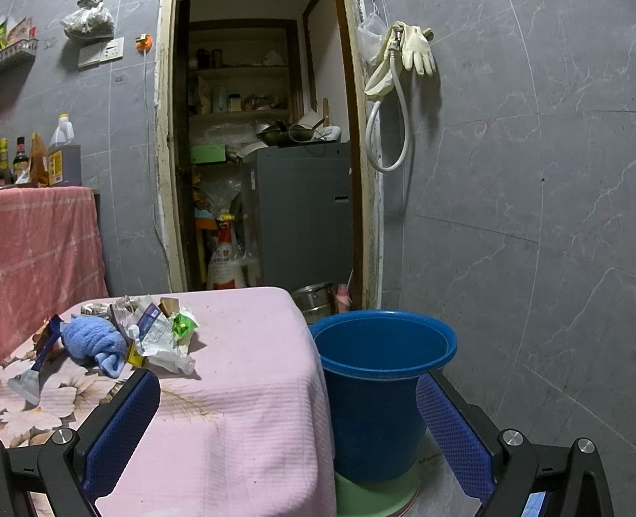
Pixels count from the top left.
What is the true 3D distance from the blue bucket at (380, 392) to the hose at (395, 78)? Report lengths in millimetres. Return JSON.
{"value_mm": 905}
What is the true 3D distance from the spot at (165, 365) to the spot at (242, 406)? Report lengths in millimetres. Return JSON.
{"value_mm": 89}
What is the true 3D distance from the spot at (332, 294) to the spot at (448, 402)? Report lengths in millimetres. Return JSON.
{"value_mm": 1198}
What is the true 3D distance from the spot at (257, 248) to the spot at (320, 245)? Report lengths in millimetres. Return JSON.
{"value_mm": 309}
Is it the case that the hose at (395, 78) is closer to the camera than the blue bucket at (380, 392)? Return JSON.
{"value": false}
Which sits closer to the camera, the spot at (320, 245) or the spot at (165, 365), in this frame? Return JSON.
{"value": "spot at (165, 365)"}
Determine whether the spot at (257, 248) is positioned at a distance of less than 720 millimetres from the camera. Return JSON.
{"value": false}
